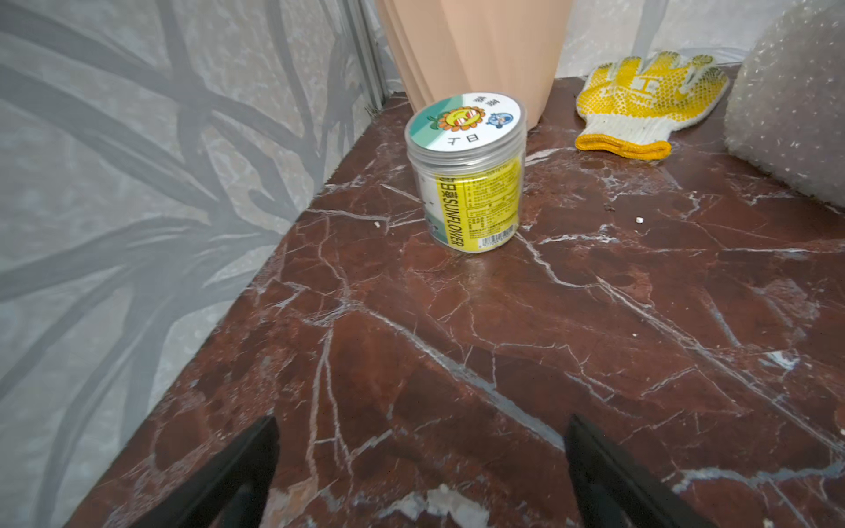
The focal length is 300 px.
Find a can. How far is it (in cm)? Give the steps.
Position in the image: (466, 173)
Endpoints: (414, 172), (523, 172)
Span in the image = 523 - 414 = 109 px
Actual span ≈ 7.4 cm
Depth = focal length × actual span / span in the image = 300 × 7.4 / 109 = 20.4 cm
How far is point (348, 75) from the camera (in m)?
0.467
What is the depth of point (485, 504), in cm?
14.2
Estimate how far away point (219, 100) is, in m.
0.298
